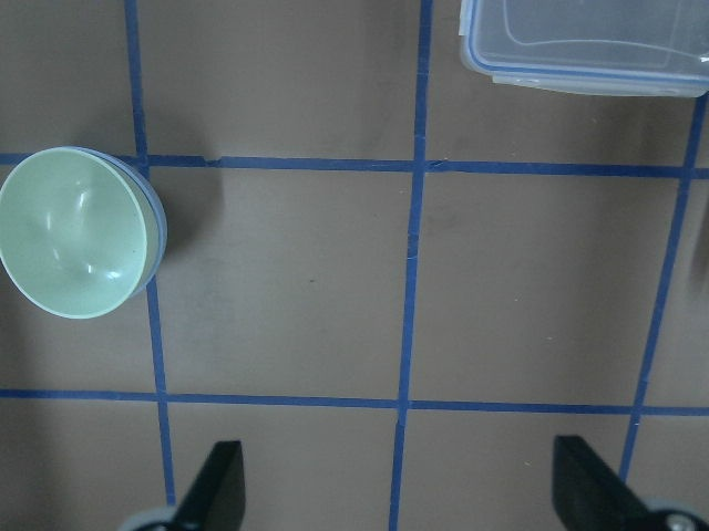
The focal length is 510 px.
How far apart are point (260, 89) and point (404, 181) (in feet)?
0.48

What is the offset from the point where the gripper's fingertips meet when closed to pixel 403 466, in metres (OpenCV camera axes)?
(0.038, 0.152, 0.380)

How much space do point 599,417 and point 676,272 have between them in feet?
0.53

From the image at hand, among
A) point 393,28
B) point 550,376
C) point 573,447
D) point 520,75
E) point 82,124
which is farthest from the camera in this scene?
point 550,376

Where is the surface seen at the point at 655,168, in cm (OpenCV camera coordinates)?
(26.1, -8.6, 44.8)

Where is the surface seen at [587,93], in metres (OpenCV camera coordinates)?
(0.187, -0.140, 0.413)

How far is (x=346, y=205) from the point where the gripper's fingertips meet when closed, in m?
0.32

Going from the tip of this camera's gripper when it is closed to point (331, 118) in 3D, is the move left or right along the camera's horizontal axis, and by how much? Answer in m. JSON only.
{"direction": "left", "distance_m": 0.033}

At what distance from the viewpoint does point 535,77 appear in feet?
1.19

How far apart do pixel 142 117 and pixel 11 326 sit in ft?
0.82

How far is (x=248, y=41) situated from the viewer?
16.70 inches

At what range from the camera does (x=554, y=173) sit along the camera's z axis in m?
0.45

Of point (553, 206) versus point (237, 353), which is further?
point (237, 353)

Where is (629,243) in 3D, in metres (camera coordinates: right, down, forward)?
(0.249, -0.021, 0.467)

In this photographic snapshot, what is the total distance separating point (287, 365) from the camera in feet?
1.67

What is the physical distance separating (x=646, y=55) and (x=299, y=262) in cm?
31.8

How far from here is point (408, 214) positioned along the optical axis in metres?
0.46

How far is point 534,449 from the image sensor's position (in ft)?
1.74

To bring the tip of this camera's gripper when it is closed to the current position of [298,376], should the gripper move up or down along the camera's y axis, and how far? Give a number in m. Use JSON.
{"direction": "down", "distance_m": 0.051}

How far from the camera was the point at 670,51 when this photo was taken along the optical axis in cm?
36.2

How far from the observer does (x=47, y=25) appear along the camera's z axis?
1.390 feet

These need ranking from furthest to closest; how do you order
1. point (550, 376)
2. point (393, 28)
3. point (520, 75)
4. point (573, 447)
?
point (550, 376) → point (393, 28) → point (520, 75) → point (573, 447)

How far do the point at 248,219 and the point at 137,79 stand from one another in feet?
0.49

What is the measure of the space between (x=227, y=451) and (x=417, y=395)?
15.67 inches

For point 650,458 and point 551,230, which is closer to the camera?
point 551,230

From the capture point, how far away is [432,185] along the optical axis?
1.493 ft
